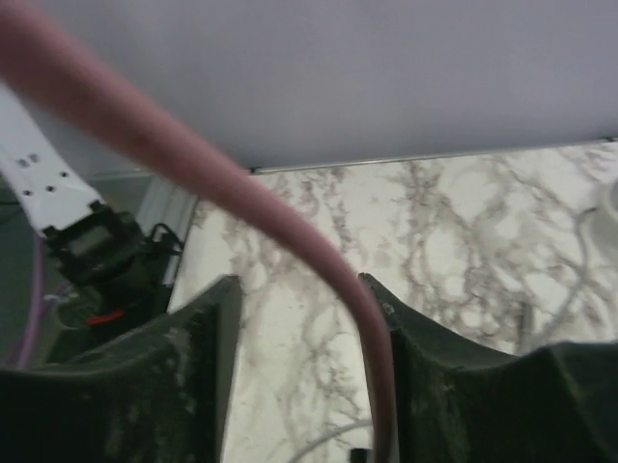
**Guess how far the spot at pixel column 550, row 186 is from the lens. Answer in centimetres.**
54.4 centimetres.

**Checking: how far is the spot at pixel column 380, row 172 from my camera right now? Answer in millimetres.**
I'd say 609 millimetres.

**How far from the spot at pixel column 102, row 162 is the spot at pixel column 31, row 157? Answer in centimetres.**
Somewhere around 36.9 centimetres.

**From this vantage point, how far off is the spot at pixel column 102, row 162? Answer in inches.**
I'd say 27.2 inches.

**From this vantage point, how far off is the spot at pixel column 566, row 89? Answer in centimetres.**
It's about 58.7 centimetres away.

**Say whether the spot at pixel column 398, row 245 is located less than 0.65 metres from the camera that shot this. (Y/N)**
Y

